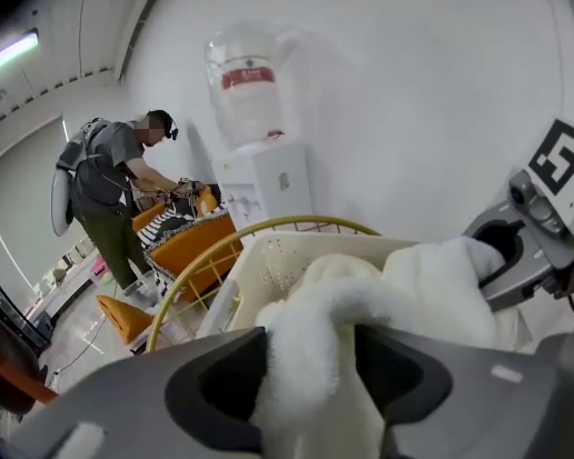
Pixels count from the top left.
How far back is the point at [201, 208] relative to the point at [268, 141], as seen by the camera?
around 671 millimeters
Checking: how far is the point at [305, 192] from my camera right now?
around 740 millimeters
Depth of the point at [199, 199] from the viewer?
around 1279 millimeters
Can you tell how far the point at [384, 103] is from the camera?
around 425 millimeters
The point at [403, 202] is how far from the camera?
around 538 millimeters
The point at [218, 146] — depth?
around 1053 millimeters
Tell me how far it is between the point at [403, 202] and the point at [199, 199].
around 1357 millimeters
